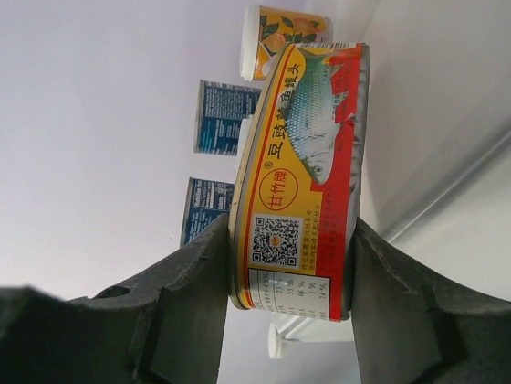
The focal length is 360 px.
### How wide is the fish tin near <301, 171> from the gripper's point of view? Use inches.
1.8 in.

### Estimate the distance between the camera and the fish tin near <301, 171>. Use inches.
5.2 in.

